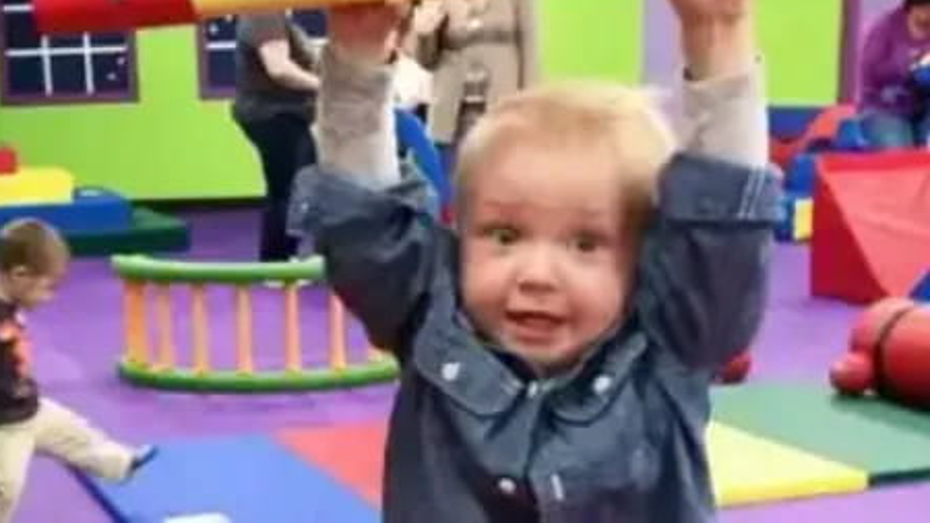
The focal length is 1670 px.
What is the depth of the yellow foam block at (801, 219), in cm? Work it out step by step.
Endpoints: (803, 197), (801, 242)
Real size ~ 18.9 cm
Apparent size = sqrt((803 - 801)**2 + (242 - 197)**2) = 45 px
Distance from the camera = focal length * real size / apparent size = 1670 * 18.9 / 45 = 701.4 cm
